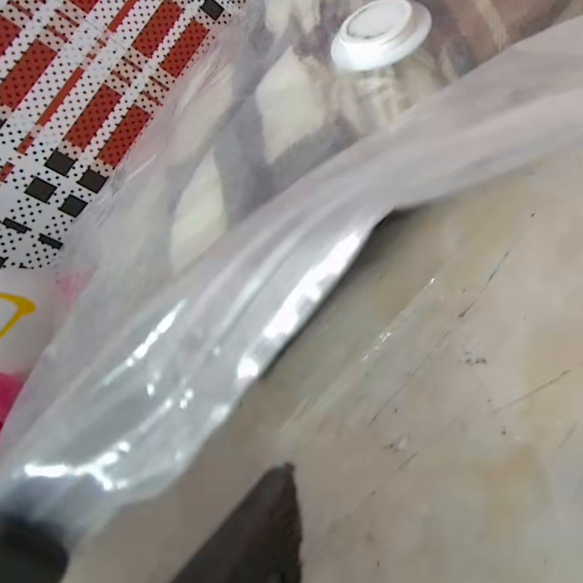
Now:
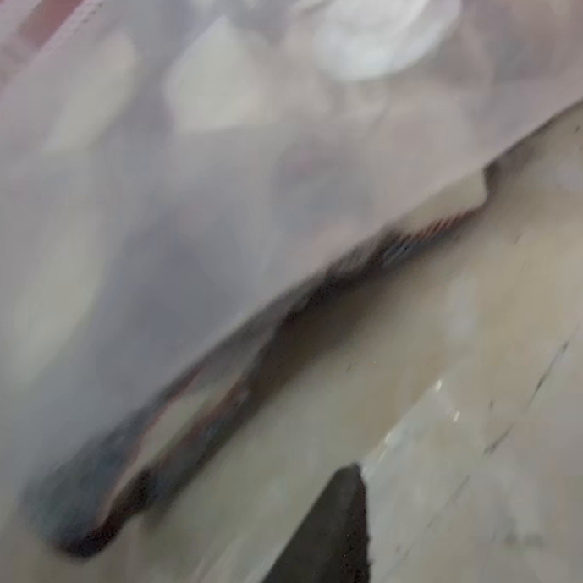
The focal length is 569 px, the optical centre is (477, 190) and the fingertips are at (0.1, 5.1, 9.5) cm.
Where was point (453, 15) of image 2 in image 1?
[428, 26]
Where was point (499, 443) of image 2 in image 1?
[466, 311]
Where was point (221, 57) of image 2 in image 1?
[288, 76]
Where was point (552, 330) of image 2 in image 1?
[500, 245]
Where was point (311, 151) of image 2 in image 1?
[347, 128]
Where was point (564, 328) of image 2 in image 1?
[507, 244]
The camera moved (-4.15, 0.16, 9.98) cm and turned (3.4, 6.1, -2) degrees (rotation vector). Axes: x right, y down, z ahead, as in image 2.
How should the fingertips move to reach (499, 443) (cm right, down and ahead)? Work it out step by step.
Same point in image 1: (466, 311)
Lens distortion: small
Corrected for the turn = (466, 311) rotated by (-3.4, -6.1, 2) degrees = (399, 346)
Disparity in x = 399 − 499 = -100 px
Pixels from centre = 399 − 477 = -78 px
Depth = (focal length × move right − pixels from centre × move ahead) ÷ disparity = (569 × (-4.15) − (-78) × 9.98) ÷ (-100) = (-2361.35 − (-778.44)) ÷ (-100) = -1582.91 ÷ (-100) = 15.8 cm
Right of the camera ≈ 0.6 cm
Down from the camera ≈ 6.6 cm
Offset = (right, down, depth) − fingertips = (0.6, 6.6, 15.8) − (0.1, 5.1, 9.5) = (0.5, 1.5, 6.3) cm
Between the fingers? no
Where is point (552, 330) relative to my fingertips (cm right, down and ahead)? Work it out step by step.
Same point in image 1: (500, 245)
Lens distortion: small
Corrected for the turn = (500, 245) rotated by (-3.4, -6.1, 2) degrees = (437, 279)
Disparity in x = 437 − 552 = -115 px
Pixels from centre = 437 − 477 = -40 px
Depth = (focal length × move right − pixels from centre × move ahead) ÷ disparity = (569 × (-4.15) − (-40) × 9.98) ÷ (-115) = (-2361.35 − (-399.2)) ÷ (-115) = -1962.15 ÷ (-115) = 17.1 cm
Right of the camera ≈ 2.2 cm
Down from the camera ≈ 3.9 cm
Offset = (right, down, depth) − fingertips = (2.2, 3.9, 17.1) − (0.1, 5.1, 9.5) = (2.1, -1.2, 7.6) cm
Between the fingers? no
